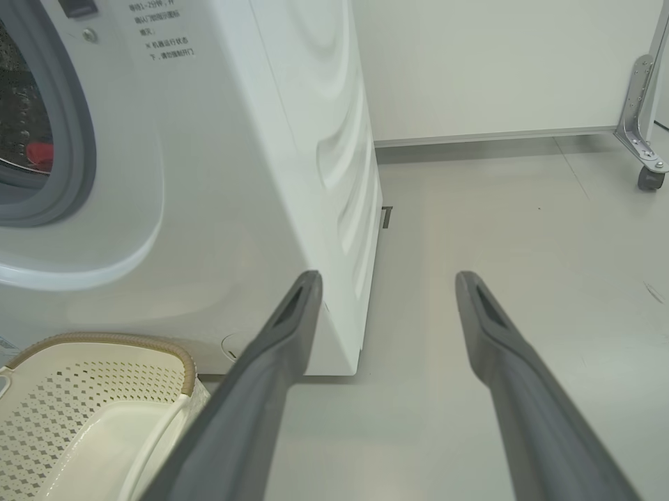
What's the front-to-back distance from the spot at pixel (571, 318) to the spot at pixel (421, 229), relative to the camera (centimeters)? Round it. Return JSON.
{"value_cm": 25}
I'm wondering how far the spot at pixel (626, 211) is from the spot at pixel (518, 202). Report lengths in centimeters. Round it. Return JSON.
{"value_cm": 20}
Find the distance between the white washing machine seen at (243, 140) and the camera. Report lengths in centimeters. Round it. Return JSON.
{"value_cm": 26}
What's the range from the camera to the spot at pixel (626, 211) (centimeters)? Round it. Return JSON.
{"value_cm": 61}
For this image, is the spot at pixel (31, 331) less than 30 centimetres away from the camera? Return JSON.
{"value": false}
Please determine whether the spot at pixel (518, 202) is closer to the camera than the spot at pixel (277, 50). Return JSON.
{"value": false}
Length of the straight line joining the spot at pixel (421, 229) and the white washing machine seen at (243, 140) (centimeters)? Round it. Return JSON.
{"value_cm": 53}
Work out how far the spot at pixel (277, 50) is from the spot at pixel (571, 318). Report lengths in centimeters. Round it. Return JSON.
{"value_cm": 51}
